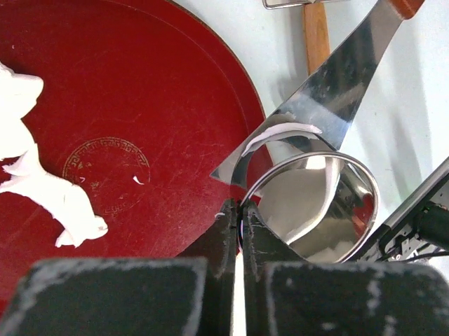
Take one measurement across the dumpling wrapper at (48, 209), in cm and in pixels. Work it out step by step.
Actual size: about 8.4 cm
Endpoints: (3, 166), (82, 242)
Size in pixels = sqrt((82 - 3)^2 + (242 - 166)^2) = 110 px
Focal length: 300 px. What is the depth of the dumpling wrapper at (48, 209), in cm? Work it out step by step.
Depth = focal length * actual size / size in pixels = 300 * 8.4 / 110 = 22.9 cm
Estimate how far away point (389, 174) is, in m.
0.454
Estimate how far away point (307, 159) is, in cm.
13.9
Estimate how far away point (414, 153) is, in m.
0.471
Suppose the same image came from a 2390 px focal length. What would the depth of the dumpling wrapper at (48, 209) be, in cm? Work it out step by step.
Depth = focal length * actual size / size in pixels = 2390 * 8.4 / 110 = 182.5 cm
